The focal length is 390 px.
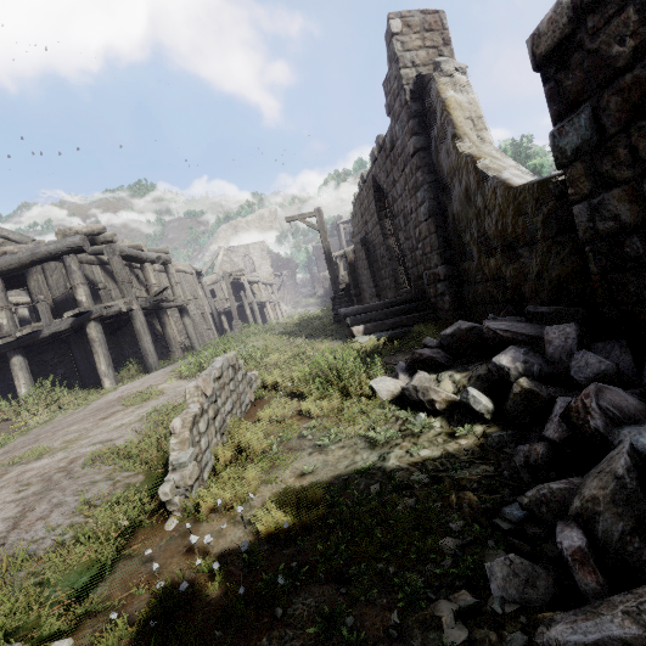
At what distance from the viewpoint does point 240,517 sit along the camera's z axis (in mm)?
3549

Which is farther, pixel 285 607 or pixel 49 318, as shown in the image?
pixel 49 318

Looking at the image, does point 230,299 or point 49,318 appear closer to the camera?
point 49,318

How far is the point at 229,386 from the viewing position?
5.81 m

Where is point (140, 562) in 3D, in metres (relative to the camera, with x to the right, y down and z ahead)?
(-1.44, 1.90, 3.31)

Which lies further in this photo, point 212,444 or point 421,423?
point 212,444

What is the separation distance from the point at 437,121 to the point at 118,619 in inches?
329

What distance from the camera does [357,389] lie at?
5621 mm

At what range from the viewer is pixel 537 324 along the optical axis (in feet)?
15.3

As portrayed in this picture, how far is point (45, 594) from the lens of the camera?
9.16 feet

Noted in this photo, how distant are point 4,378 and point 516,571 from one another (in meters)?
17.4

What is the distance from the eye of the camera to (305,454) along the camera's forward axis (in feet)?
14.4

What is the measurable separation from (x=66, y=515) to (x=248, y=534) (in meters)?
1.93

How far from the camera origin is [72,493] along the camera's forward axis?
4407 millimetres

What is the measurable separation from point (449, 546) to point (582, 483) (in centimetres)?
92

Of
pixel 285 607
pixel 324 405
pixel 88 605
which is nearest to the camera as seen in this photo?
pixel 285 607

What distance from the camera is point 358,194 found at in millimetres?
16245

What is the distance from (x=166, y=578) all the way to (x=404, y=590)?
1800mm

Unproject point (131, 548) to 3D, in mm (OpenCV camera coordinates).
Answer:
(-1503, 1770, 3287)

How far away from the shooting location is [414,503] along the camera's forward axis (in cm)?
310

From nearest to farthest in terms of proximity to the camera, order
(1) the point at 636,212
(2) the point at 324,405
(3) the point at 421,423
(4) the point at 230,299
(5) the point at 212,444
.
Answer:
(1) the point at 636,212 < (3) the point at 421,423 < (5) the point at 212,444 < (2) the point at 324,405 < (4) the point at 230,299

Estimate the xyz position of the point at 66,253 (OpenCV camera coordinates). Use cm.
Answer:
(-777, -217, 1210)

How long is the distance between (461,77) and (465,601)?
319 inches
